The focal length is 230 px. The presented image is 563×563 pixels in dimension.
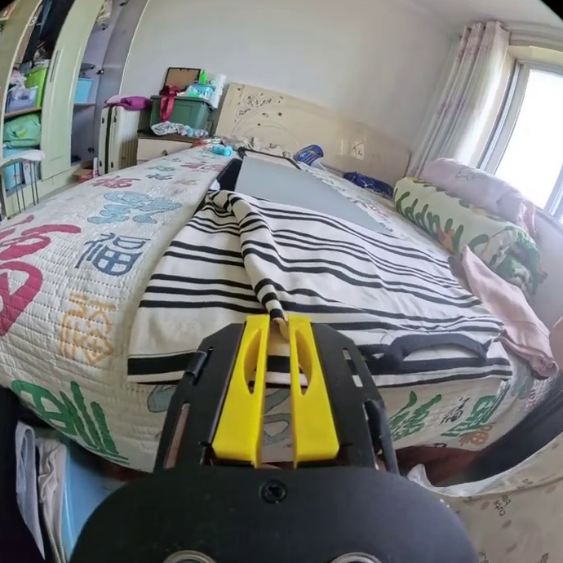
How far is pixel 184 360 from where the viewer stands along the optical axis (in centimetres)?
24.2

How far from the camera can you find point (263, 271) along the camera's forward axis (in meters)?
0.354

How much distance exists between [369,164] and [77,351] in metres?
3.798

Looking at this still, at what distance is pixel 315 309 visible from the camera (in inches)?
12.97

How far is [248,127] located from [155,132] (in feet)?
3.933

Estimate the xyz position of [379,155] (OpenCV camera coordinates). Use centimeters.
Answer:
(146.0, -194.9, 306.8)

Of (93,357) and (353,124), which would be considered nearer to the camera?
(93,357)

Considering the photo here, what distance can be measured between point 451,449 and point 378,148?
3.696m

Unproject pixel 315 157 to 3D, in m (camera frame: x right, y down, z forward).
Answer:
(0.456, -1.703, 2.901)

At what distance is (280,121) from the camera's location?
8.930 ft

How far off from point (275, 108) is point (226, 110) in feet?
2.096

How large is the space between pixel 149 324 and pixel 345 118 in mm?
3653

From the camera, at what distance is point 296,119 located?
8.969 ft

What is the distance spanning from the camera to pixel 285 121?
8.948 ft

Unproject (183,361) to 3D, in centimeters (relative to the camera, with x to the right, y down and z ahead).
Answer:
(-11.5, 9.0, 24.1)

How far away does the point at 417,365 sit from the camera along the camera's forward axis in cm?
33.2

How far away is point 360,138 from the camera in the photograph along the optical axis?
2.946 metres

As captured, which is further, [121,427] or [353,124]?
[353,124]

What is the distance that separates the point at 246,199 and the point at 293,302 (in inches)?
14.68

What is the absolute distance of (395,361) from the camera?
12.39 inches
